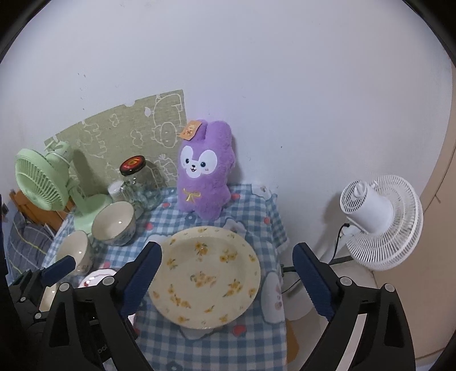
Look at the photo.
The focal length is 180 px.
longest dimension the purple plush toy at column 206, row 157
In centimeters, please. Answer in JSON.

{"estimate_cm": 21.3}

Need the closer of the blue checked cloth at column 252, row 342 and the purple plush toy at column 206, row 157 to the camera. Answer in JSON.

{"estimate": "blue checked cloth"}

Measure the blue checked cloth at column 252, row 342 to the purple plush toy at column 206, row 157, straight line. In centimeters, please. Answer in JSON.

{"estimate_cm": 35.4}

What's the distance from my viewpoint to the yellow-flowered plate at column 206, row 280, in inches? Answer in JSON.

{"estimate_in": 11.8}

